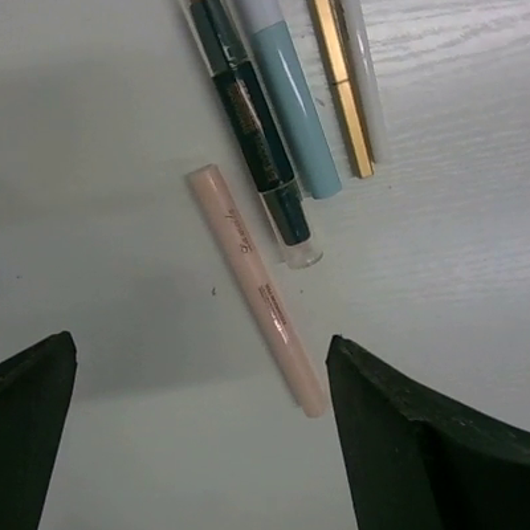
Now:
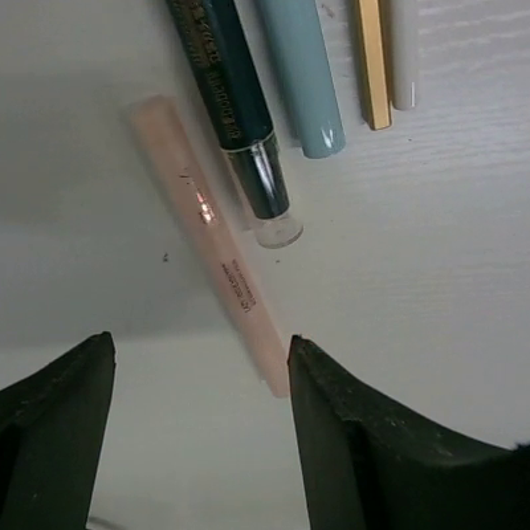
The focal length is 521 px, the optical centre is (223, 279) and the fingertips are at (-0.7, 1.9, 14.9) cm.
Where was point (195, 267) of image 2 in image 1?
[237, 297]
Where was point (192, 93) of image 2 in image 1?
[237, 157]
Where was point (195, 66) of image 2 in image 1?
[242, 136]
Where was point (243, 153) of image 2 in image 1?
[275, 192]
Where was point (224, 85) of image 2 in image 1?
[264, 143]
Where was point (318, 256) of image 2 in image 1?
[335, 281]
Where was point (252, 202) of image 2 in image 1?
[282, 231]
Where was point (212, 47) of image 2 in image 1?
[254, 119]
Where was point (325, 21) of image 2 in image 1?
[319, 108]
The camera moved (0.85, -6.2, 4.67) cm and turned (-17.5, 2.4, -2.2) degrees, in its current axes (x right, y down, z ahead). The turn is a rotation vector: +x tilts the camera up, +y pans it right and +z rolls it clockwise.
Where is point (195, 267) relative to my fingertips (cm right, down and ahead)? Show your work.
Match in image 1: (237, 297)
Lens distortion: small
Corrected for the turn = (237, 297) rotated by (17.5, -2.4, 2.2) degrees = (218, 134)
Disparity in y = 134 − 267 = -133 px
Pixels from centre = 134 − 279 = -145 px
Depth = (focal length × move down − pixels from centre × move ahead) / disparity = (521 × (-6.2) − (-145) × 4.67) / (-133) = (-3230.2 − (-677.15)) / (-133) = -2553.05 / (-133) = 19.2 cm
Right of the camera = (x − centre x) × depth / focal length = (195 − 223) × 19.2 / 521 = -1.0 cm
Down from the camera = (y − centre y) × depth / focal length = (267 − 279) × 19.2 / 521 = -0.4 cm
From the fingertips = (right, down, depth) − fingertips = (-1.0, -0.4, 19.2) − (-0.7, 1.9, 14.9) = (-0.3, -2.3, 4.3) cm
Between the fingers? no
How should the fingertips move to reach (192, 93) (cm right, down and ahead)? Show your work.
Match in image 1: (237, 157)
Lens distortion: small
Corrected for the turn = (237, 157) rotated by (17.5, -2.4, 2.2) degrees = (224, -30)
Disparity in y = -30 − 93 = -123 px
Pixels from centre = -30 − 279 = -309 px
Depth = (focal length × move down − pixels from centre × move ahead) / disparity = (521 × (-6.2) − (-309) × 4.67) / (-123) = (-3230.2 − (-1443.03)) / (-123) = -1787.17 / (-123) = 14.5 cm
Right of the camera = (x − centre x) × depth / focal length = (192 − 223) × 14.5 / 521 = -0.9 cm
Down from the camera = (y − centre y) × depth / focal length = (93 − 279) × 14.5 / 521 = -5.2 cm
From the fingertips = (right, down, depth) − fingertips = (-0.9, -5.2, 14.5) − (-0.7, 1.9, 14.9) = (-0.2, -7.1, -0.4) cm
Between the fingers? no
